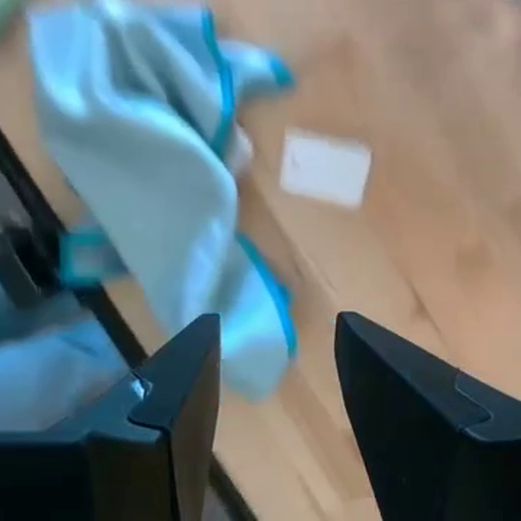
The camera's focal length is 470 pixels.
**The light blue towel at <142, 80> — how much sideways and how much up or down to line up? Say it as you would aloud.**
left: three inches, up: two inches

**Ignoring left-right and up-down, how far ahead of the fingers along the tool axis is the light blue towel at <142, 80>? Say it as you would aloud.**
seven inches

